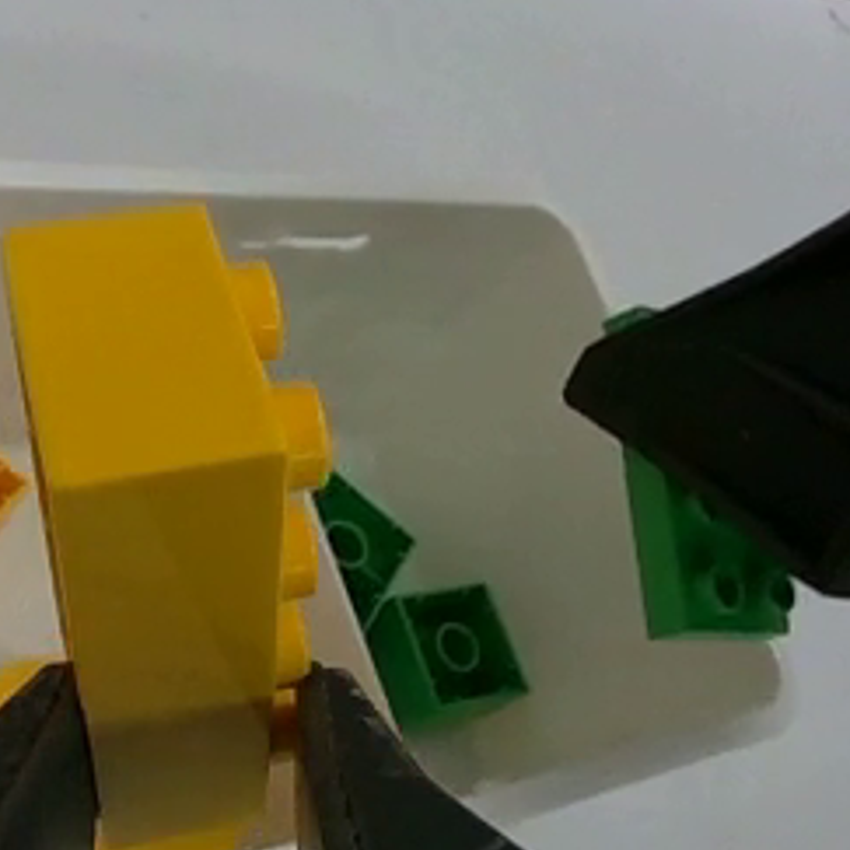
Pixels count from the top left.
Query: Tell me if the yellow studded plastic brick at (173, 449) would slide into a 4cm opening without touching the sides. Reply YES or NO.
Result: YES
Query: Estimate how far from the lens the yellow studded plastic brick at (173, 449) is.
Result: 10.4cm
